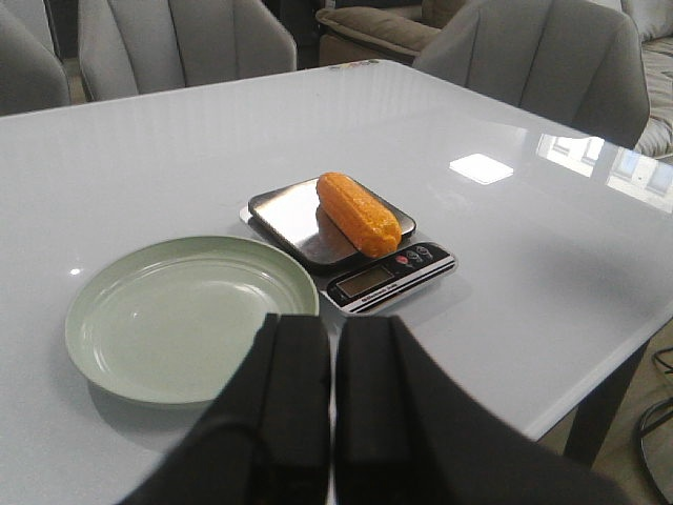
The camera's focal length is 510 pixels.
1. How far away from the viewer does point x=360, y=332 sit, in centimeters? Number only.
10
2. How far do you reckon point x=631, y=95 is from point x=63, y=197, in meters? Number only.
1.01
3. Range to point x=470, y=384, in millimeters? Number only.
415
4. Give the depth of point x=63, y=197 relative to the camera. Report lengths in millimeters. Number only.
613
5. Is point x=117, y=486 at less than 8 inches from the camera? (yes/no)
No.
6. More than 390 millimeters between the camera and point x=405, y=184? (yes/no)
Yes.
